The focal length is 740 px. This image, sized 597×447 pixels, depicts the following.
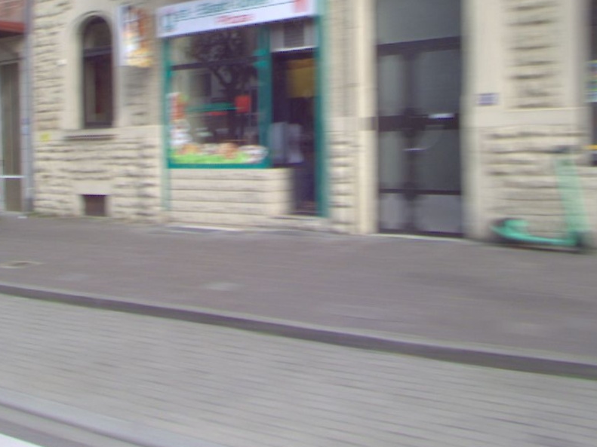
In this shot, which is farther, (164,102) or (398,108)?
(164,102)

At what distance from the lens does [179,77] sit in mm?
12331

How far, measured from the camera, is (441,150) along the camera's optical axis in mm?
9889

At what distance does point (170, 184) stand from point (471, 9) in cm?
555

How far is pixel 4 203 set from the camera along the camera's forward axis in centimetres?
1555

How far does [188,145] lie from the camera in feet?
39.2

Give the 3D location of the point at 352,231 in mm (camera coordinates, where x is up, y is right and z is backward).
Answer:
(-103, 722, -10355)

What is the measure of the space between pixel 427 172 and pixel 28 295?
17.4 feet

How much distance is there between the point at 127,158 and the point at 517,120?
22.2ft

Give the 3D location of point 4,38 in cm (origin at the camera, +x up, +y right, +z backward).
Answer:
(365, -607, -1467)

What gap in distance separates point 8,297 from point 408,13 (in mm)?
6173

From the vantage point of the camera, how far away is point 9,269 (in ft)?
28.0

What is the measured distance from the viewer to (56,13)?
13731 mm

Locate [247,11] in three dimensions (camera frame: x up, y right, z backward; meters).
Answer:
(3.06, -0.77, -10.89)

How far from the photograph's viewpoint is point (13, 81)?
14991mm

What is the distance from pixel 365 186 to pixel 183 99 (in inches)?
140

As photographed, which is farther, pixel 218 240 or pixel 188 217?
pixel 188 217

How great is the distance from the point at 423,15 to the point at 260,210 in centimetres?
361

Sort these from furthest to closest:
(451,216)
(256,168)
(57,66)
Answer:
(57,66)
(256,168)
(451,216)

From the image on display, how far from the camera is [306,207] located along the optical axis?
12.3m

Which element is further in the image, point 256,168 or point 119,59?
point 119,59

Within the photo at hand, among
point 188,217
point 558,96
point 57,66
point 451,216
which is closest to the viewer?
point 558,96

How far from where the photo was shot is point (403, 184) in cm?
1021
